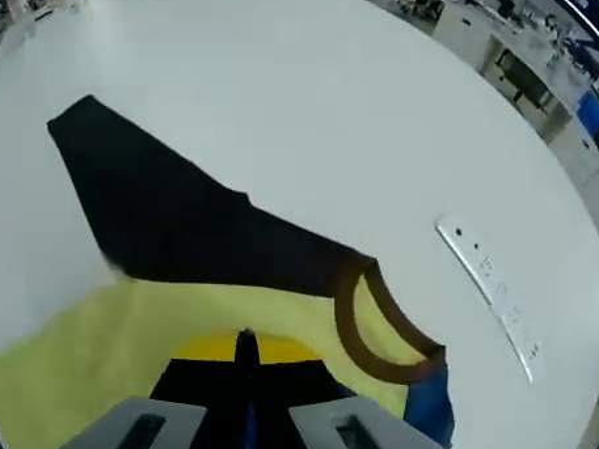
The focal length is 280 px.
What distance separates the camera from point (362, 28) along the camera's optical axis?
536 mm

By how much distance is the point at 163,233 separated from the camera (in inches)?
9.35

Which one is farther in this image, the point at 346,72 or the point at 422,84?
the point at 422,84

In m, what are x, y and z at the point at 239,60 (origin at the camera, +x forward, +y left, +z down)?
(0.382, 0.087, -0.263)

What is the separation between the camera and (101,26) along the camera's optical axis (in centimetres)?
41.5

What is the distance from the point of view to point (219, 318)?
213 mm

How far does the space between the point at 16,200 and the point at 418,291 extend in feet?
1.60

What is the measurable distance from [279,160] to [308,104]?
113 millimetres

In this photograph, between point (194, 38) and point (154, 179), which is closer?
point (154, 179)

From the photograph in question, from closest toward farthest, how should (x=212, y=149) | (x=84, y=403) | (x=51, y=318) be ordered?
(x=84, y=403)
(x=51, y=318)
(x=212, y=149)

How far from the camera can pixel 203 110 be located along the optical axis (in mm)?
319

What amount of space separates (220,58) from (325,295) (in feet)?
1.28

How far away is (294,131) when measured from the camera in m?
0.33

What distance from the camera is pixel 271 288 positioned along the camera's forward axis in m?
0.23

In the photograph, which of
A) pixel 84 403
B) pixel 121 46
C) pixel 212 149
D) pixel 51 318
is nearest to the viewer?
pixel 84 403

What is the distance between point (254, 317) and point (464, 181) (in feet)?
1.10

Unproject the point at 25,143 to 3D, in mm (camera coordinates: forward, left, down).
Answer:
(246, 399, -120)

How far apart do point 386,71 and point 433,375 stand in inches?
18.89

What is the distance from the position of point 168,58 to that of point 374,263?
0.44m

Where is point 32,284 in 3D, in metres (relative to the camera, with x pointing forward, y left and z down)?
(0.181, 0.269, 0.069)

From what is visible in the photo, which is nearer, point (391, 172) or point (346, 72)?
point (391, 172)

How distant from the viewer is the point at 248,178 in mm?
284

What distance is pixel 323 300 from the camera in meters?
0.24
